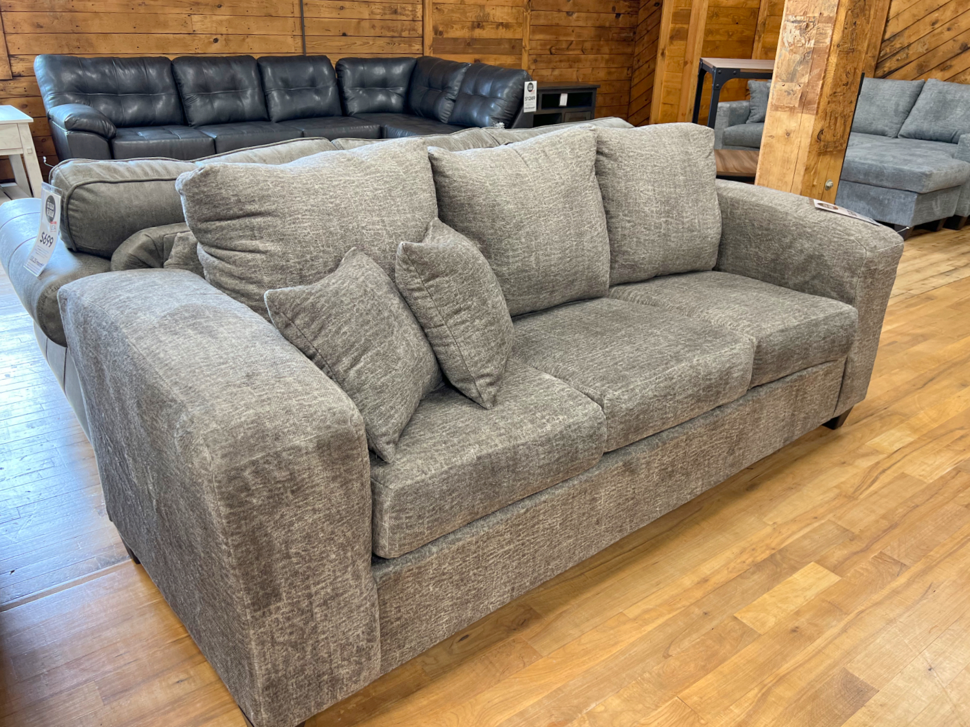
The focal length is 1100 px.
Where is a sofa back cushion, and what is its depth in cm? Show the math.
Location: (141, 191)
Edges: (62, 215), (328, 141)
Apparent size = sqrt((328 - 62)**2 + (215 - 141)**2) = 276 px
Real size ~ 60.9 cm
Depth = focal length * real size / apparent size = 1100 * 60.9 / 276 = 242.7 cm
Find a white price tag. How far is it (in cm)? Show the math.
Location: (44, 230)
Edges: (36, 275), (53, 187)
Apparent size = sqrt((53 - 36)**2 + (275 - 187)**2) = 90 px
Real size ~ 19.7 cm
Depth = focal length * real size / apparent size = 1100 * 19.7 / 90 = 240.8 cm
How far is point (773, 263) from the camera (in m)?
3.104
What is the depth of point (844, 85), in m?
3.486
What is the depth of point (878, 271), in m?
2.920
